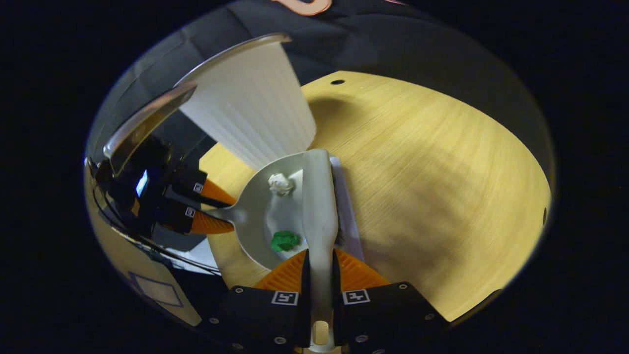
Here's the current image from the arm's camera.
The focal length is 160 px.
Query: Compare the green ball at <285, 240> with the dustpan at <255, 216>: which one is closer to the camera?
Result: the green ball
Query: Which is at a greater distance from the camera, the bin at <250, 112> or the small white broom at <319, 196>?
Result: the bin
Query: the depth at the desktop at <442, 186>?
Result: about 18.9 cm
